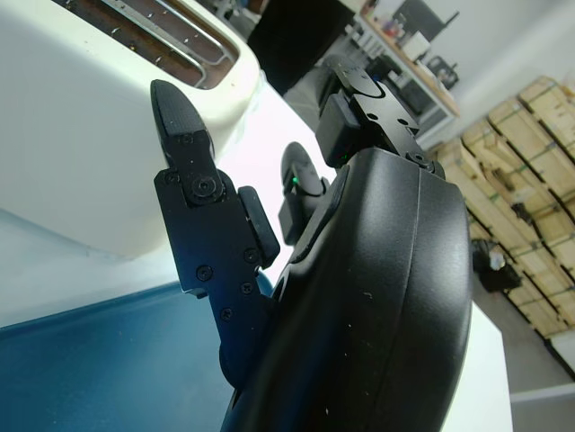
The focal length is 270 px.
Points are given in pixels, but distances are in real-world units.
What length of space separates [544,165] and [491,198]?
47.9cm

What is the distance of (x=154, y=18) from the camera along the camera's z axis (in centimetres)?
14.0

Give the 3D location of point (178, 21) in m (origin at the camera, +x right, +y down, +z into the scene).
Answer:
(-0.056, -0.107, 0.151)

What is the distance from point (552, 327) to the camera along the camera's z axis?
8.314ft

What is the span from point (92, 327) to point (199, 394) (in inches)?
3.64

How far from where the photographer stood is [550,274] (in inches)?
95.70

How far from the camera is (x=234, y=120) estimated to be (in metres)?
0.138

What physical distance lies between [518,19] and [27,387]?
395.3 cm

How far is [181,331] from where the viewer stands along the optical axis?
0.217 m

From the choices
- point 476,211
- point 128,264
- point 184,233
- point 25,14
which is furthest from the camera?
point 476,211

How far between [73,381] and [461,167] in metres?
2.958

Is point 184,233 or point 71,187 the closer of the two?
point 184,233

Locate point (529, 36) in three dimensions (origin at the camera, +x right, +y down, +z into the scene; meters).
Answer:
(2.445, -1.693, 2.512)

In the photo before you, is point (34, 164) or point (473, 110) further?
point (473, 110)

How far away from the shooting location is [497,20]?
101.73 inches

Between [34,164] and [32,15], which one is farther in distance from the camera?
[34,164]

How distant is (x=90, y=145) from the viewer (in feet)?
0.450

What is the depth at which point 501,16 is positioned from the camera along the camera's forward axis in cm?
256.0

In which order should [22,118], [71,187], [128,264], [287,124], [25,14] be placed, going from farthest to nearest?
[287,124] → [128,264] → [71,187] → [22,118] → [25,14]

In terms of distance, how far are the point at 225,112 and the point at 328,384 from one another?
11.8cm

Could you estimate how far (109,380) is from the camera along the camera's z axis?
0.177 metres

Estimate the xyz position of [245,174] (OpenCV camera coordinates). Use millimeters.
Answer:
(-43, -50, 364)

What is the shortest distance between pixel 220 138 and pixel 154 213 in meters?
0.076
